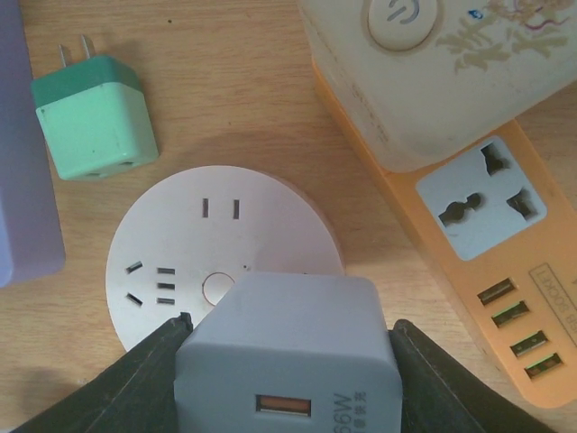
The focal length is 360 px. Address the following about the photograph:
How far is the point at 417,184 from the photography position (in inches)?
5.01

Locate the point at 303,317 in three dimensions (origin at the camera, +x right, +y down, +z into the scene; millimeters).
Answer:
(4, 26, 90)

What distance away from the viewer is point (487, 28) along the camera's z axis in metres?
0.066

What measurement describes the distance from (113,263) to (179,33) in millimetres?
110

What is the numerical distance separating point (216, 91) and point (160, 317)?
0.104 m

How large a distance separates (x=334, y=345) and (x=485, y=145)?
0.304 ft

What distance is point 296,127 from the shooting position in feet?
0.533

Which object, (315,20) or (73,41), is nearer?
(315,20)

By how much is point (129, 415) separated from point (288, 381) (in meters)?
0.031

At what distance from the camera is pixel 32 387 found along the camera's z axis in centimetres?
19.0

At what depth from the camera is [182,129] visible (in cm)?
17.0

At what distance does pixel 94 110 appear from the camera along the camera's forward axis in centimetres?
14.7

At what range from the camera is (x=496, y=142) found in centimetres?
12.3

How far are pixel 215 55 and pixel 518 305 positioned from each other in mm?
163

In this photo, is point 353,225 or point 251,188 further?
point 353,225

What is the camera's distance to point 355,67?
0.245ft

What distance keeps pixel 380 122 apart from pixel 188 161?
11.4 centimetres

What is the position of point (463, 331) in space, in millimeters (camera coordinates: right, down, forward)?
(80, 53, 158)

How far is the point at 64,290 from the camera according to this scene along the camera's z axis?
7.24 inches

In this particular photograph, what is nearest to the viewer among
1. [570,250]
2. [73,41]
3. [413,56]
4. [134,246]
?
[413,56]

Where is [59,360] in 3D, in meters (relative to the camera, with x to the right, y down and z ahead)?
(-0.121, 0.078, 0.187)

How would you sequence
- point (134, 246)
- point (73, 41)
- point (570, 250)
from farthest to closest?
point (73, 41)
point (134, 246)
point (570, 250)

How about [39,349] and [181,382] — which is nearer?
[181,382]
